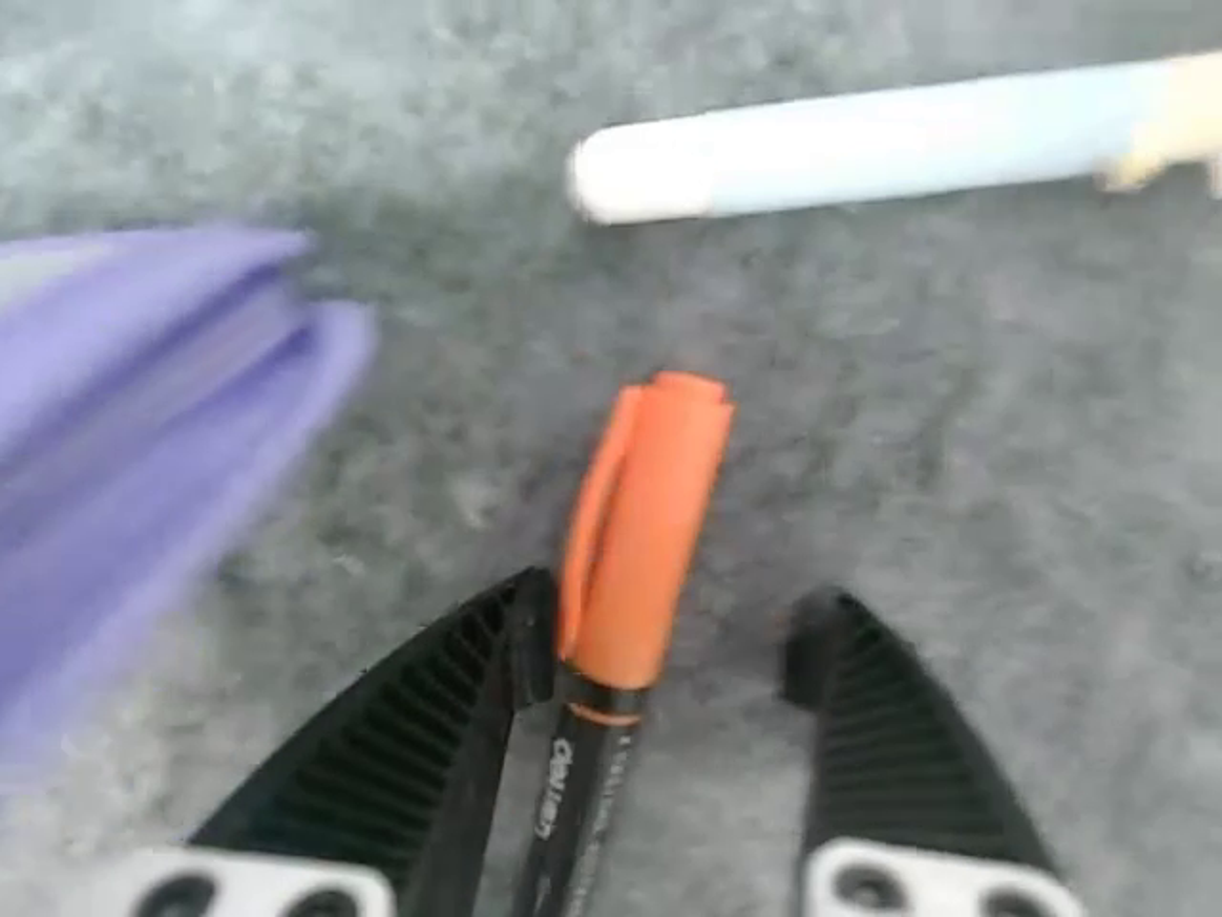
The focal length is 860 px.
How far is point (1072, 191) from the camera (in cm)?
10.3
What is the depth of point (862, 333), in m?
0.11
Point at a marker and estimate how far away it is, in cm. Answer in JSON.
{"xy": [646, 486], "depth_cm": 10.9}
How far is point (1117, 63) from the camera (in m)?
0.10
